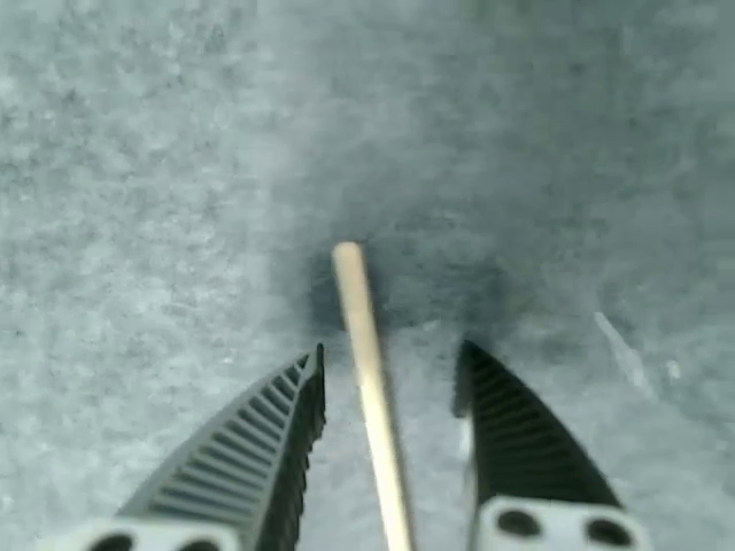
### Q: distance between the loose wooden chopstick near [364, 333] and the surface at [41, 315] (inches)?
approx 3.1 inches

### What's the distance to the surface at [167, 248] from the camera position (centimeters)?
The surface at [167, 248] sits about 11.7 centimeters away.

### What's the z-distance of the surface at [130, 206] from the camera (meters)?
Estimated at 0.114 meters.

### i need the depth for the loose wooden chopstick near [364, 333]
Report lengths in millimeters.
Estimated at 117 millimeters.

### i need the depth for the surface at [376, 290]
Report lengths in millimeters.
It's about 116 millimeters away.

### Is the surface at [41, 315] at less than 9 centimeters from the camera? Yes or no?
No

